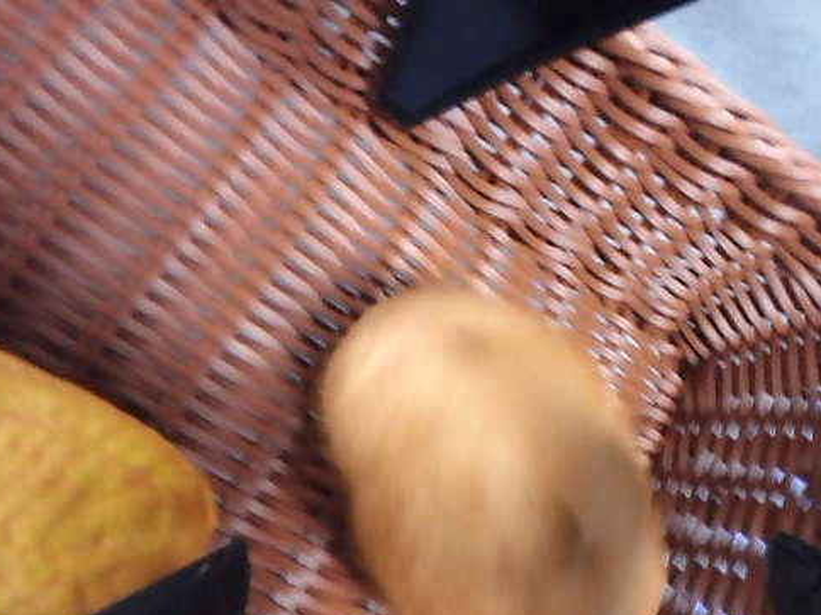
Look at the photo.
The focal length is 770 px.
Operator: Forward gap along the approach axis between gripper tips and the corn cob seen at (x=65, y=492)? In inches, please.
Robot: 1.3 in in the pointing direction.
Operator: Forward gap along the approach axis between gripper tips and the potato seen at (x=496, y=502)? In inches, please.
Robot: 2.1 in in the pointing direction.
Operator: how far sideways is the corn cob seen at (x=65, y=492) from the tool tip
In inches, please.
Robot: 3.7 in to the left or so.
